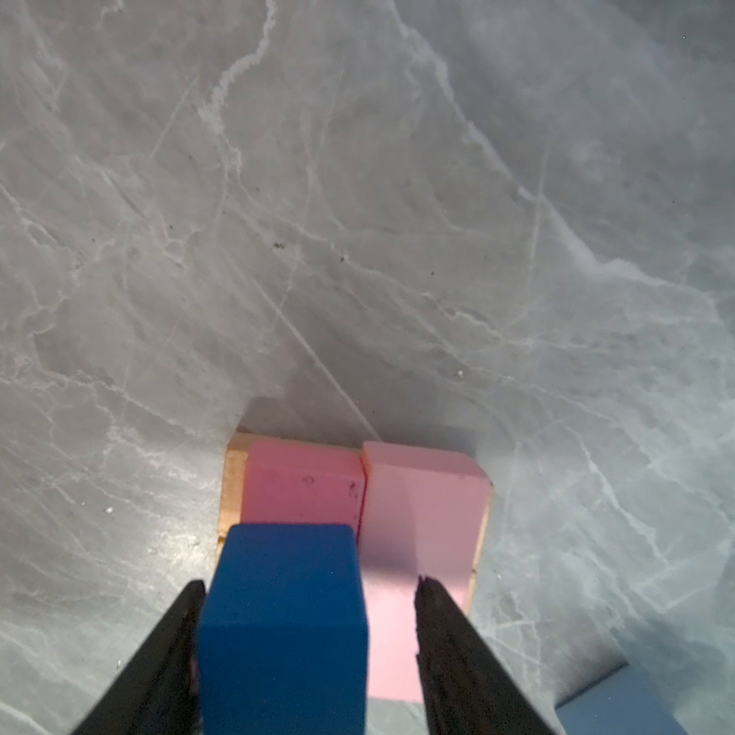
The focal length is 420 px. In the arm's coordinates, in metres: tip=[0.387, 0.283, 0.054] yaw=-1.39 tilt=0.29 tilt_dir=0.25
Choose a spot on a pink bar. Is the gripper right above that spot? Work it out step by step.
Pink bar: pixel (303, 481)
Going straight down, the gripper lands at: (308, 602)
Gap right in the image ≈ -0.001 m
Gap up in the image ≈ 0.023 m
Image right, in the arm's axes = (cos(yaw), sin(yaw)) = (cos(-1.39), sin(-1.39)) = (0.180, -0.984)
Image up, in the arm's axes = (-sin(yaw), cos(yaw)) = (0.984, 0.180)
Move = gap right · image right + gap up · image up = -0.001 · (0.180, -0.984) + 0.023 · (0.984, 0.180) = (0.022, 0.005) m
New position = tip + move = (0.387, 0.283) + (0.022, 0.005) = (0.409, 0.288) m
Length of the move = √(0.022² + 0.005²) = 0.023 m
Lined up (within 0.02 m)? 0.023 ≥ 0.02, so no
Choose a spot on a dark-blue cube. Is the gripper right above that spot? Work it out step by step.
Dark-blue cube: pixel (283, 627)
Going straight down, the gripper lands at: (308, 602)
Gap right in the image ≈ -0.004 m
Gap up in the image ≈ 0.011 m, after correcting for the viewing angle (in raw pixels, the point is below the landing spot)
Image right, in the arm's axes = (cos(yaw), sin(yaw)) = (cos(-1.39), sin(-1.39)) = (0.180, -0.984)
Image up, in the arm's axes = (-sin(yaw), cos(yaw)) = (0.984, 0.180)
Move = gap right · image right + gap up · image up = -0.004 · (0.180, -0.984) + 0.011 · (0.984, 0.180) = (0.010, 0.006) m
New position = tip + move = (0.387, 0.283) + (0.010, 0.006) = (0.397, 0.289) m
Length of the move = √(0.010² + 0.006²) = 0.012 m
Lined up (within 0.02 m)? 0.012 < 0.02, so yes
